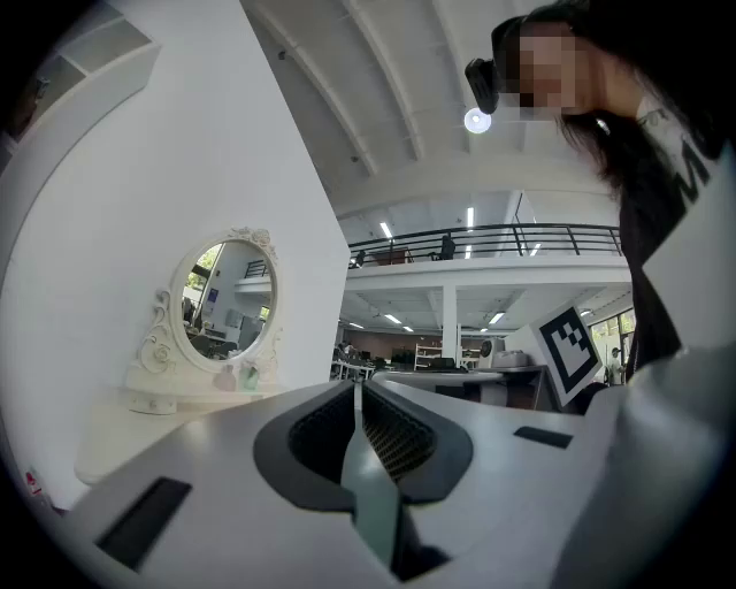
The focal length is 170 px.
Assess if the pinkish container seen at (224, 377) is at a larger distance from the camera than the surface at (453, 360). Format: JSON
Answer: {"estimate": false}
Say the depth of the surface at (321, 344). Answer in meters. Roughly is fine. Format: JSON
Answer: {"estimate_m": 1.22}
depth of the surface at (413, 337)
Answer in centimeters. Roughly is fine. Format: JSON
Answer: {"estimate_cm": 588}
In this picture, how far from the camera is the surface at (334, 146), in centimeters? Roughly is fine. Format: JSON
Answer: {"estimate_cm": 366}
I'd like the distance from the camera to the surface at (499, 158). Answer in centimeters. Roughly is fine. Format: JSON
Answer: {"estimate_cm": 315}
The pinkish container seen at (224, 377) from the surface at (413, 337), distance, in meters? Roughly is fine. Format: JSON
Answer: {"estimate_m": 5.90}
